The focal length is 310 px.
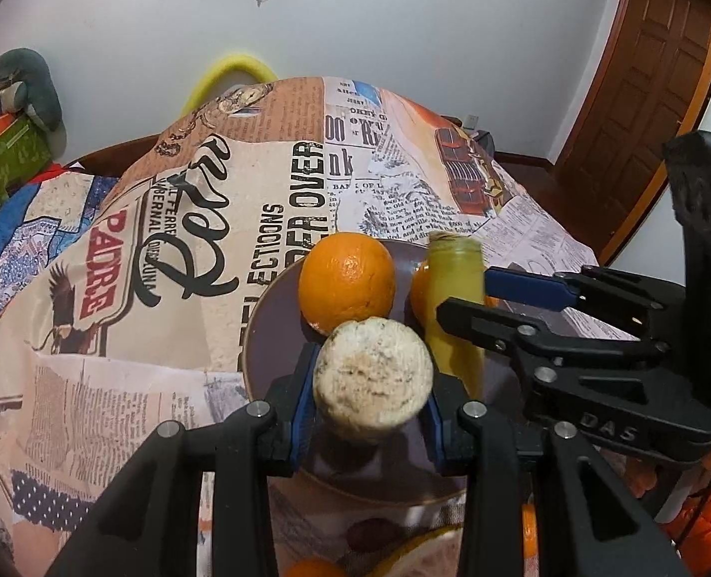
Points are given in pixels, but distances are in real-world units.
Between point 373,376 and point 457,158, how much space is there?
435 millimetres

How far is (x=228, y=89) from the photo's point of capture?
998 mm

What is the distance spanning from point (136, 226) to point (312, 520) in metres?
0.291

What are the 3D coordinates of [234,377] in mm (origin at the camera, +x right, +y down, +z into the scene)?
(-73, 54, 171)

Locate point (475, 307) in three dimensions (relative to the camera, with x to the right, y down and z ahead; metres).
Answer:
(0.053, 0.009, 0.130)

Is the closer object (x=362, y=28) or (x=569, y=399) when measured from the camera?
(x=569, y=399)

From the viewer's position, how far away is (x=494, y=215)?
0.339m

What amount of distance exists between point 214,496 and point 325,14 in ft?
4.602

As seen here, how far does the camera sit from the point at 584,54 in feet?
3.684

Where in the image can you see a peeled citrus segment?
(418, 565)

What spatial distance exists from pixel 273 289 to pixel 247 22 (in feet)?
4.083

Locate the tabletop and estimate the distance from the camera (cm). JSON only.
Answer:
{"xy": [267, 200], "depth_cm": 32.6}

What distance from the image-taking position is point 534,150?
178.0 cm

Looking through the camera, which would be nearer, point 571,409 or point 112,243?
point 571,409

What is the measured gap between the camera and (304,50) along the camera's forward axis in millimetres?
980

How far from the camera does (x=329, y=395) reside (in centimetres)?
9.6

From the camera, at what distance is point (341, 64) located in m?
1.073

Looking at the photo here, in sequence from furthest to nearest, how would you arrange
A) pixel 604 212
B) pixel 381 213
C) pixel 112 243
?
pixel 604 212 → pixel 381 213 → pixel 112 243

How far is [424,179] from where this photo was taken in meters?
0.371
